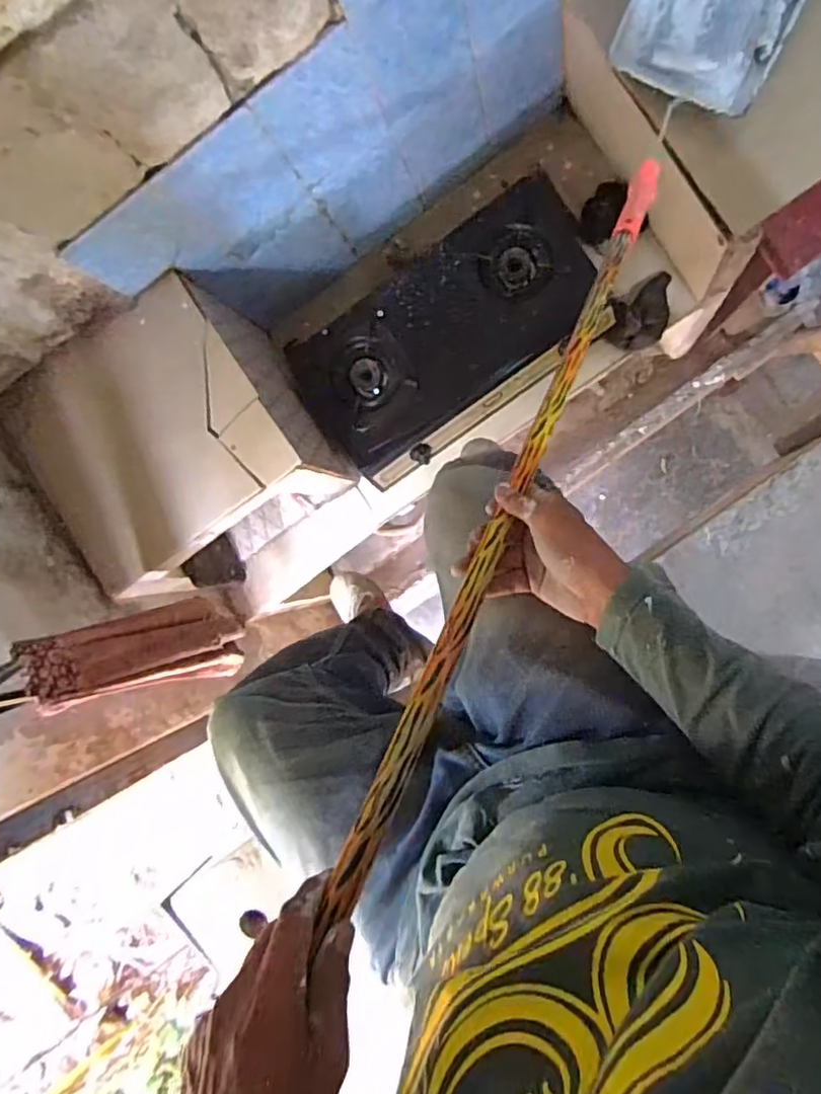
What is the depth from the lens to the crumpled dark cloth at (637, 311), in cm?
141.8
